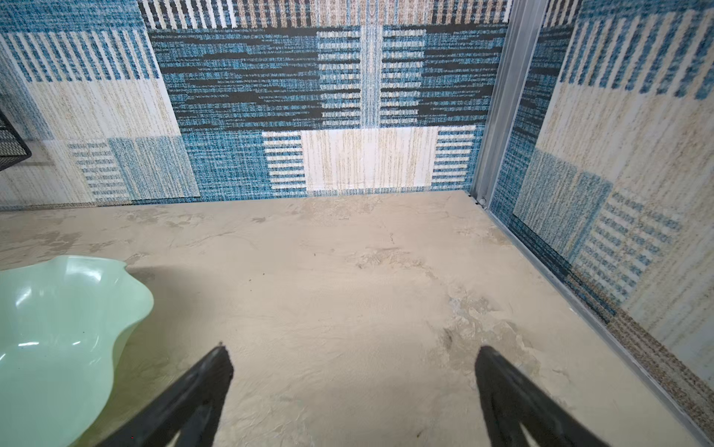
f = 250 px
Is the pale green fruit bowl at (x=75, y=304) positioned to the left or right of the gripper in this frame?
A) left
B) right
A
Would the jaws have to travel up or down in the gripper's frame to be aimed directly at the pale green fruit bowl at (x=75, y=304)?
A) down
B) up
A
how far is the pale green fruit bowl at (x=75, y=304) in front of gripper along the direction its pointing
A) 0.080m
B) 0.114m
B
